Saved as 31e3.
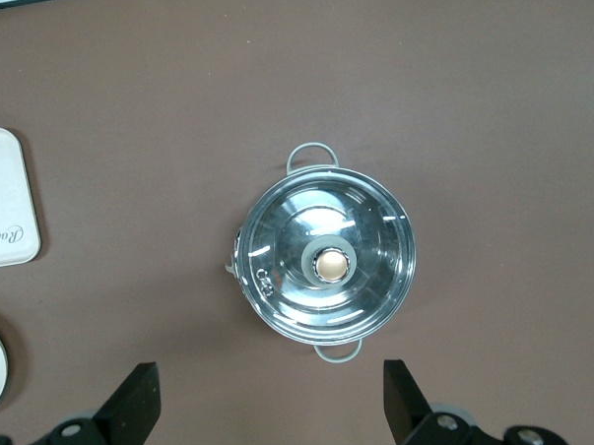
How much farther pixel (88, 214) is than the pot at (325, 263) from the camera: 16 centimetres.
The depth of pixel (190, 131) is 62 centimetres.
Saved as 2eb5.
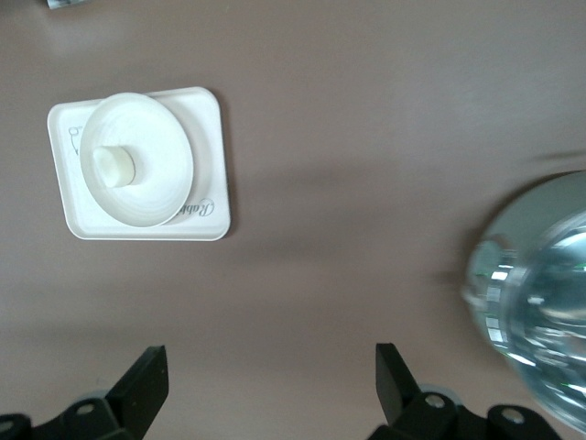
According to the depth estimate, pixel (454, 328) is 47 centimetres from the camera.
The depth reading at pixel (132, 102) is 52 centimetres.
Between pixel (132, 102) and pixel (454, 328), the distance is 56 centimetres.
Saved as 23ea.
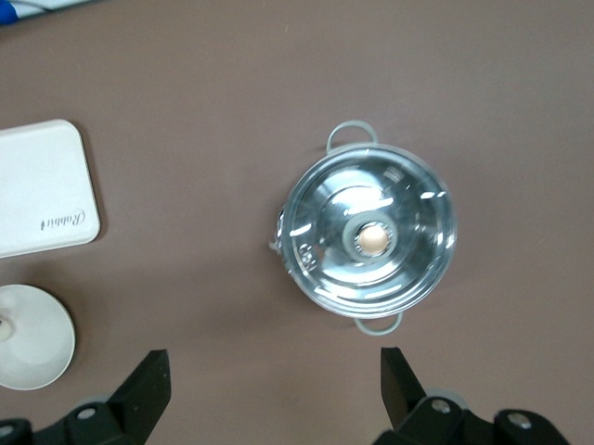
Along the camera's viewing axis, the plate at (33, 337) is 66 centimetres out.
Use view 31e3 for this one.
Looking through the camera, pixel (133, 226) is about 62 centimetres away.
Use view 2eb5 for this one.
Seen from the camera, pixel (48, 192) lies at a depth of 61 centimetres.
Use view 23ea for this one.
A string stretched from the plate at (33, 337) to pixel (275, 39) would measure 69 centimetres.
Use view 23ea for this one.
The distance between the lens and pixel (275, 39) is 59 centimetres.
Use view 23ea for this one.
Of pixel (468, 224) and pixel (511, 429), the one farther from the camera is pixel (468, 224).
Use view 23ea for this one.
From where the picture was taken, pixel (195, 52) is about 60 centimetres away.
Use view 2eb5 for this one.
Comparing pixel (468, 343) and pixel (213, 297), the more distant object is pixel (213, 297).
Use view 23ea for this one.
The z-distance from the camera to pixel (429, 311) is 63 centimetres.
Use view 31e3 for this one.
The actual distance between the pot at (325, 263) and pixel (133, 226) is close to 35 centimetres.
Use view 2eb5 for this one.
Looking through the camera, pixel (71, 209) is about 60 centimetres away.
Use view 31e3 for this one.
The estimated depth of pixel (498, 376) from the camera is 65 centimetres.
